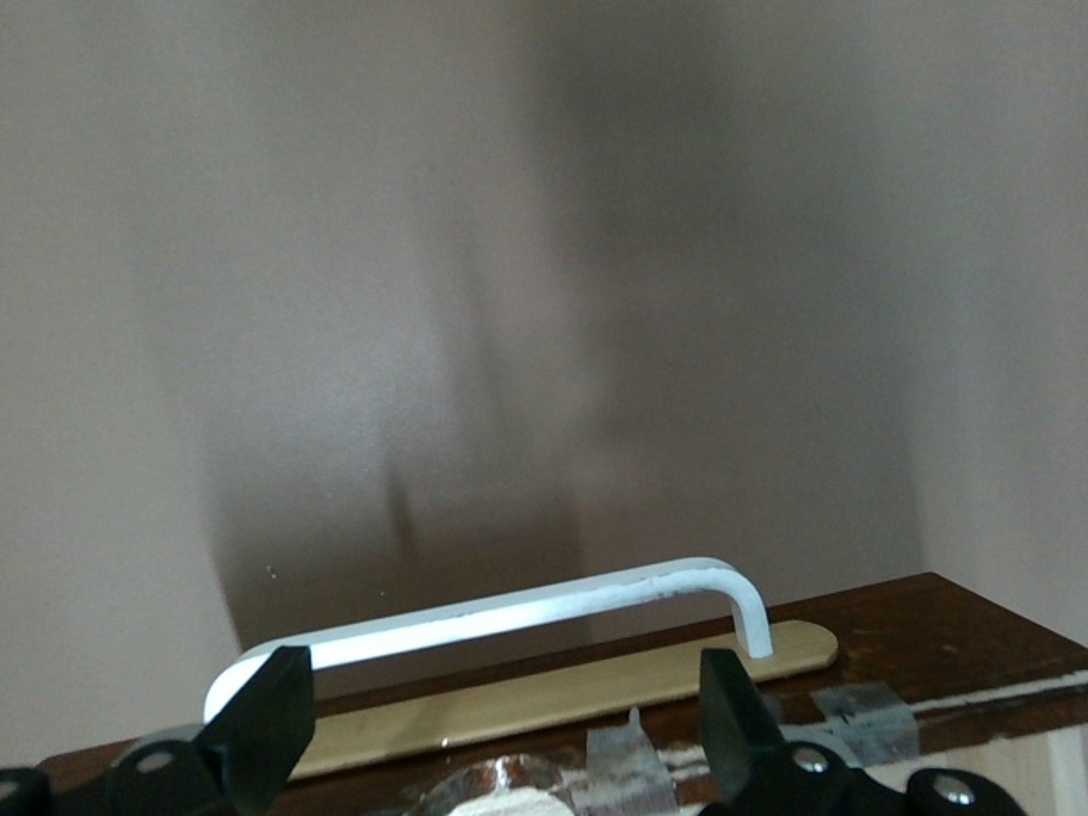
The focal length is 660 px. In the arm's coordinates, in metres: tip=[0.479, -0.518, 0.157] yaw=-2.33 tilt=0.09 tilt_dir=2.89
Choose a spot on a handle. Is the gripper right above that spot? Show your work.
Handle: pixel (510, 611)
Where the gripper would land: (509, 612)
Gap right in the image ≈ 0.000 m
Gap up in the image ≈ 0.000 m
Image right, in the arm's axes = (cos(yaw), sin(yaw)) = (cos(-2.33), sin(-2.33)) = (-0.688, -0.725)
Image up, in the arm's axes = (-sin(yaw), cos(yaw)) = (0.725, -0.688)
Move = gap right × image right + gap up × image up = 0.000 × (-0.688, -0.725) + 0.000 × (0.725, -0.688) = (0.000, 0.000) m
New position = tip + move = (0.479, -0.518) + (0.000, 0.000) = (0.479, -0.518) m
Length of the move = √(0.000² + 0.000²) = 0.000 m
Lined up (within 0.02 m)? 0.000 < 0.02, so yes
